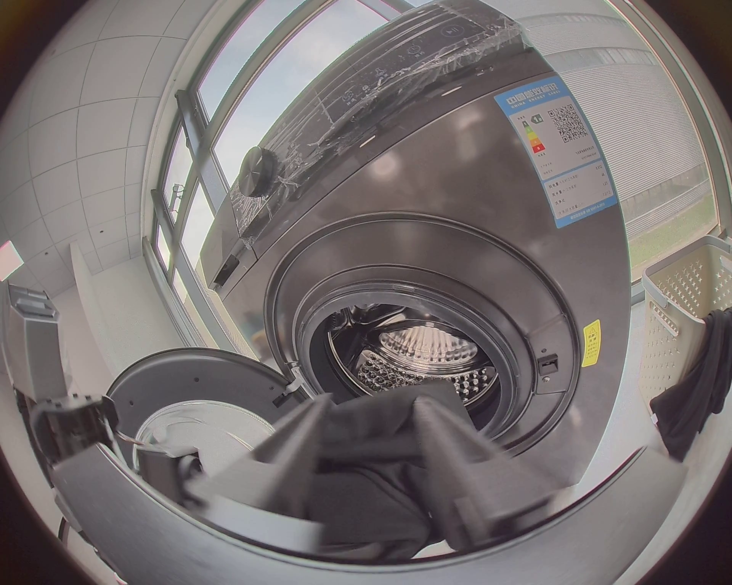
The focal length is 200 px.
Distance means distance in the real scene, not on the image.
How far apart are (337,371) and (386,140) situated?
38.6cm

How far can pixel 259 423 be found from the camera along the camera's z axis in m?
0.282

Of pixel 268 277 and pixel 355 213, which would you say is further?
pixel 268 277

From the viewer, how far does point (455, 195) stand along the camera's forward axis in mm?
136

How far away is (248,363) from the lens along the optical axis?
0.305m

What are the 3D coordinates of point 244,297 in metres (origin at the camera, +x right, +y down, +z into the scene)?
(-0.212, 0.009, 0.314)

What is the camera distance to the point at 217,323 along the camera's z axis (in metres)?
2.085

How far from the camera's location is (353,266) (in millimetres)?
209

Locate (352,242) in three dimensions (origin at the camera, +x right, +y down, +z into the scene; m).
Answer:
(-0.013, -0.050, 0.194)

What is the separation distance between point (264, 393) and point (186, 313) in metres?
3.590

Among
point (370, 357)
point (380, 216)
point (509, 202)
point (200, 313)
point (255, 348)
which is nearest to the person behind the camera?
point (509, 202)

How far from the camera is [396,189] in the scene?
152 millimetres

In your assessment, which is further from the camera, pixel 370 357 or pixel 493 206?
pixel 370 357

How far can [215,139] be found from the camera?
41.46 inches

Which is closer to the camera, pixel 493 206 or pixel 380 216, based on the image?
pixel 493 206

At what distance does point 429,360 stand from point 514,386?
1.272 ft

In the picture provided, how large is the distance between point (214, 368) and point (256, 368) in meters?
0.071

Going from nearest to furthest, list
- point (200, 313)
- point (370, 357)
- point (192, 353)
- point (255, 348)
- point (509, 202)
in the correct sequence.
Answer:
point (509, 202) → point (192, 353) → point (255, 348) → point (370, 357) → point (200, 313)

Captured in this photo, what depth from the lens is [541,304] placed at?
14.1cm

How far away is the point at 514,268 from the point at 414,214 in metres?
0.095

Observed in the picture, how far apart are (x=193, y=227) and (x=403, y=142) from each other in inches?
96.09

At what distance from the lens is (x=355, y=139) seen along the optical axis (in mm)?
142

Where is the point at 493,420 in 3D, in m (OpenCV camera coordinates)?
(0.173, 0.174, 0.210)
